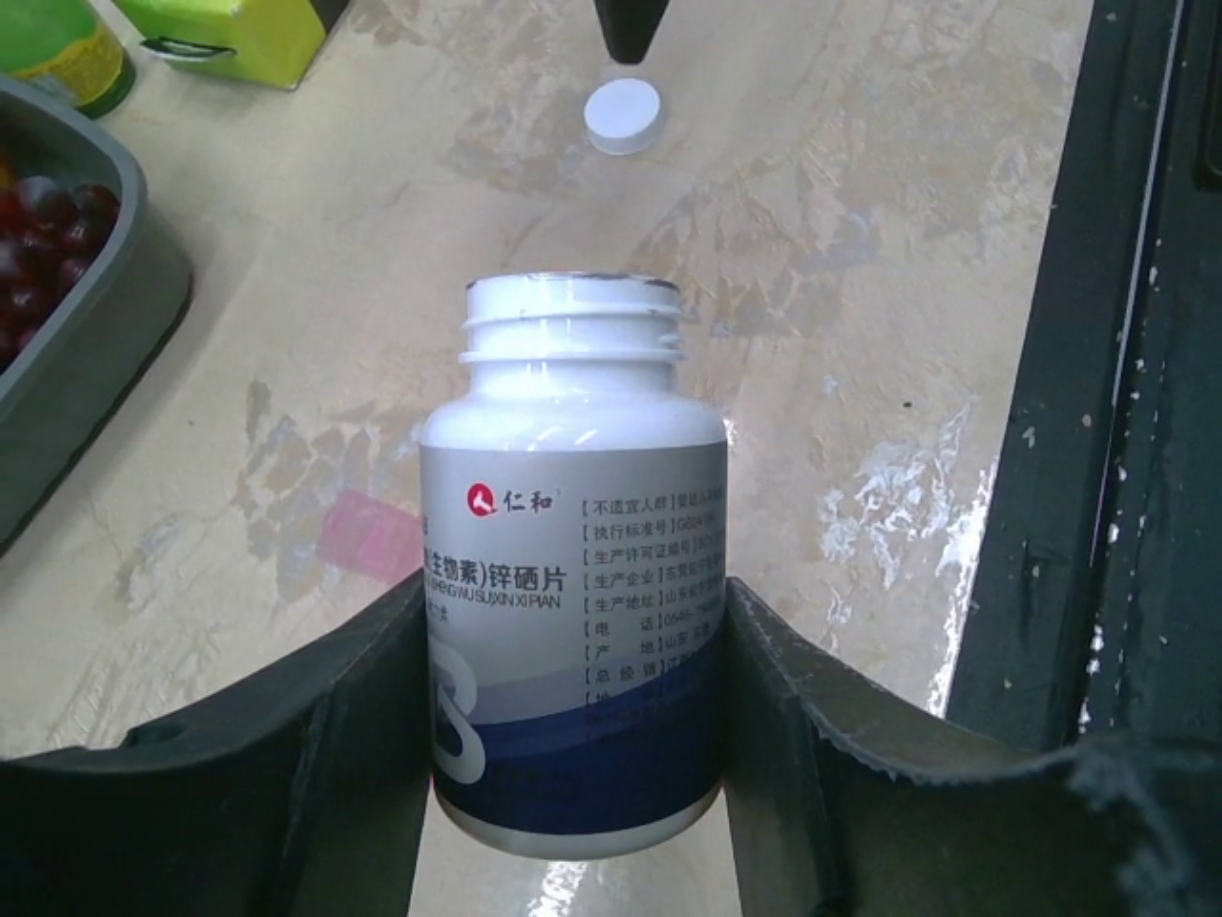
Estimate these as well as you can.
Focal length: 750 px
If you measured the small white bottle at pixel 575,476 with a tape, what would you get along its longest side, in inches? No need to be exact.
3 inches.
3 inches wide hole, the white cap at pixel 625,106 pass or not
Yes.
Taking depth into account, what's the distance between the white cap at pixel 625,106 and the small white bottle at pixel 575,476, in inches? No need to be exact.
13 inches.
How wide is the small white bottle at pixel 575,476, so I know how far to open the claw, in inches? No need to be exact.
2 inches.
What's the camera depth reading for the small white bottle at pixel 575,476, in inches? No need to be exact.
4 inches.
